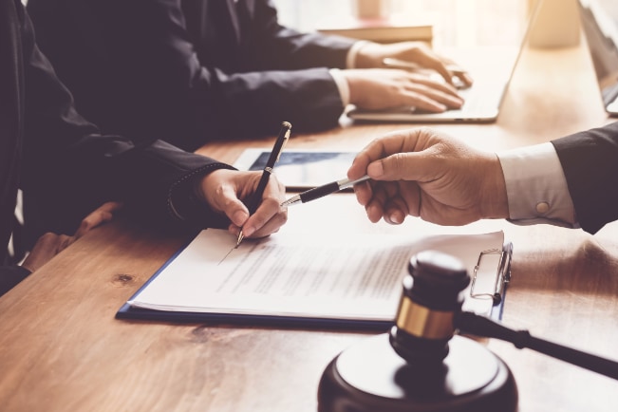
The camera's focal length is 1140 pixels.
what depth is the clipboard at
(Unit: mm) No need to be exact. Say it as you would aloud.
Eight hundred eighty-one millimetres
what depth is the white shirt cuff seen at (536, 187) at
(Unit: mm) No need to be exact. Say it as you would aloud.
One thousand fourteen millimetres
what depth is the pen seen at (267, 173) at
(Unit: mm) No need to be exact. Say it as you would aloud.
One thousand fifty-seven millimetres
